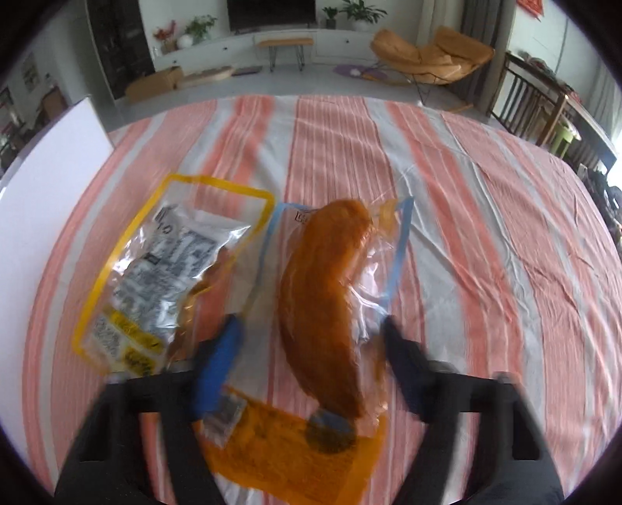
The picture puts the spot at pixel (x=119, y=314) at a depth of 3.7 in.
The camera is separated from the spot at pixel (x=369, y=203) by 6.3 in.
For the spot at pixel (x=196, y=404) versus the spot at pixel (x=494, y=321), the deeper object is the spot at pixel (x=494, y=321).
